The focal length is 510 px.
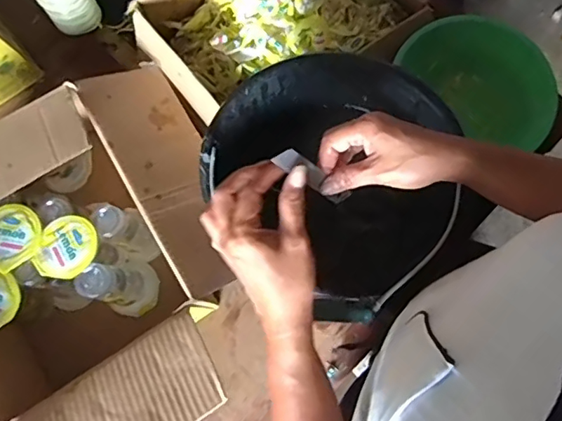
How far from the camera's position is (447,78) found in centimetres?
75.2

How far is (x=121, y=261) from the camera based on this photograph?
752 mm

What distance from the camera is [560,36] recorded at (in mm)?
1513

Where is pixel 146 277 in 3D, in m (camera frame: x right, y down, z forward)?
(-0.183, 0.092, 0.755)

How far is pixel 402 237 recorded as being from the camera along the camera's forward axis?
0.749m

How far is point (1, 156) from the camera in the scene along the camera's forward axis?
0.662 m

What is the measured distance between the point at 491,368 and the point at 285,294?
17.7 cm

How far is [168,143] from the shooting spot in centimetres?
69.8

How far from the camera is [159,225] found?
64.3 centimetres

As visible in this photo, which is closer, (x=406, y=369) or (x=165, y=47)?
(x=406, y=369)

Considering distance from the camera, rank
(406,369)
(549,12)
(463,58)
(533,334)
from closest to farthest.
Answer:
1. (533,334)
2. (406,369)
3. (463,58)
4. (549,12)

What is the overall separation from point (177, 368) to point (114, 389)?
71mm

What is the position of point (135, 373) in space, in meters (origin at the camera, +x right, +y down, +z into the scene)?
(-0.153, 0.173, 0.588)

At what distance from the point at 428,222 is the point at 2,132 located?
576 millimetres

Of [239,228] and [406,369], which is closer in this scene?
[406,369]

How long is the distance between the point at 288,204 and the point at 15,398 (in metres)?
0.452

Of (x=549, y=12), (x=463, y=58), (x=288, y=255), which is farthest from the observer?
(x=549, y=12)

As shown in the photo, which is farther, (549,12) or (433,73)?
(549,12)

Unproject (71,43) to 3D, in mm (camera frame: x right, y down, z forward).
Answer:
(-333, -273, 858)

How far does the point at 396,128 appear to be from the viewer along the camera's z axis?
427 mm

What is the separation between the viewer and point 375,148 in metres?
0.437

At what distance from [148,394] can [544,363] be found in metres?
0.435

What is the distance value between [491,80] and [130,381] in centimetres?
62.6
